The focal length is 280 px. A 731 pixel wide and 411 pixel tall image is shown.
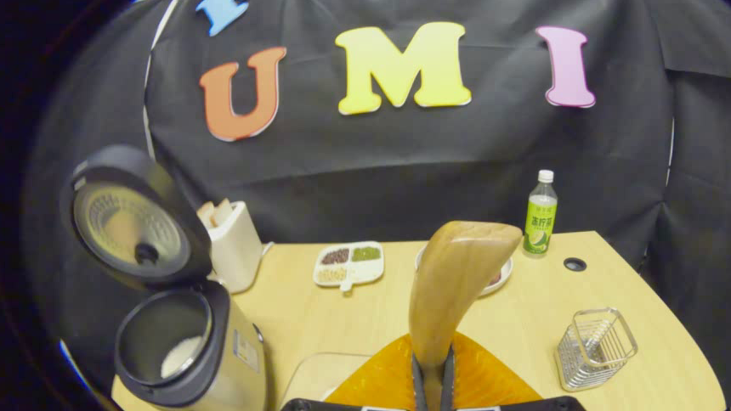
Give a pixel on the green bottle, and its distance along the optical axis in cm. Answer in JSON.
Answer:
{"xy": [539, 213], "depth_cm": 46.6}

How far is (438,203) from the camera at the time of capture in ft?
2.404

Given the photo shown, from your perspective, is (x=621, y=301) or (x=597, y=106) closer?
(x=621, y=301)

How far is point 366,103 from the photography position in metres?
0.681

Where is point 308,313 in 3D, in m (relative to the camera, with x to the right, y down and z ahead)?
(-0.117, 0.226, 0.472)

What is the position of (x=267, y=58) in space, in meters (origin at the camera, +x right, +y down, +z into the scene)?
(-0.316, -0.484, 0.646)

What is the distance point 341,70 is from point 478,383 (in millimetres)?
772

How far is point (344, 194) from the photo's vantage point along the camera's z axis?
2.518 ft

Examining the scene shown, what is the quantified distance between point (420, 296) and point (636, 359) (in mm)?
430

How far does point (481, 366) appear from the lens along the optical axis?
0.288ft

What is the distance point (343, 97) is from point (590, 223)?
877 mm

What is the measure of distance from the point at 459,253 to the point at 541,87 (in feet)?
2.498

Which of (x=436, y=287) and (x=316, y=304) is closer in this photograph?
(x=436, y=287)

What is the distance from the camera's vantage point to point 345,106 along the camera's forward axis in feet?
2.269

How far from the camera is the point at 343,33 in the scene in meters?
0.617

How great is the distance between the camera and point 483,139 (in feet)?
2.147

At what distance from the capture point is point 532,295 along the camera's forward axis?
39.9 centimetres

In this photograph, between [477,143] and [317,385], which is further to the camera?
[477,143]
